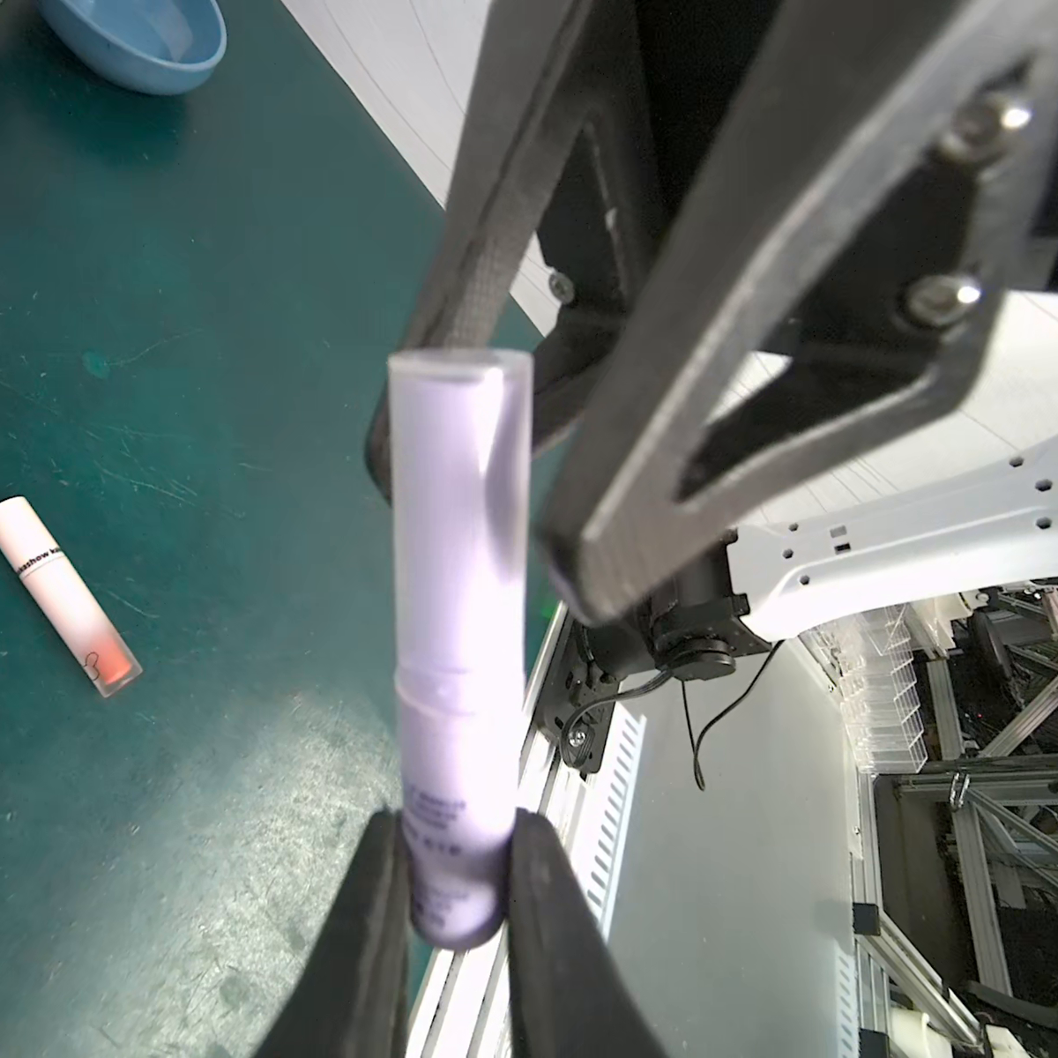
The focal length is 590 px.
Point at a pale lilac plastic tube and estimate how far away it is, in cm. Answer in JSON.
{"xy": [456, 391], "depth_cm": 6.6}
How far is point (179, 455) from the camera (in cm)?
33.0
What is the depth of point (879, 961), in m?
0.67
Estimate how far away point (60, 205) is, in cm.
32.9
